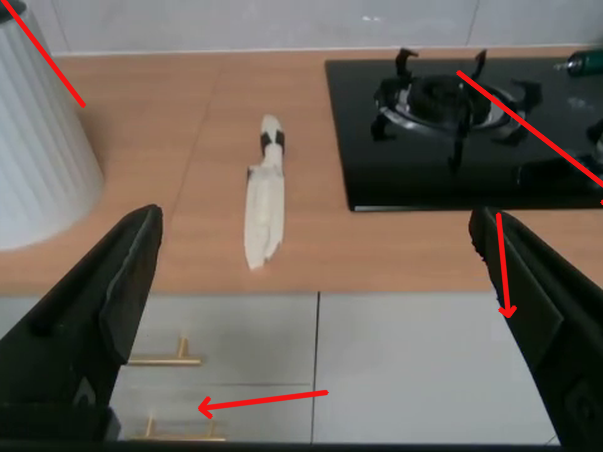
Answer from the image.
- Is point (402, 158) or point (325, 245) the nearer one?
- point (325, 245)
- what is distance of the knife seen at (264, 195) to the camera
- 17.7 inches
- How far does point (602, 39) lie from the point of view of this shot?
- 32.7 inches
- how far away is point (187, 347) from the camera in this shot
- 19.1 inches
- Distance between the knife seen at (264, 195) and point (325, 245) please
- 3.6 inches
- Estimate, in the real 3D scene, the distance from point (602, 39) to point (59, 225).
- 39.8 inches
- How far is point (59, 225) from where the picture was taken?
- 16.2 inches
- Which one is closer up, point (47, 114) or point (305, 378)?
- point (47, 114)
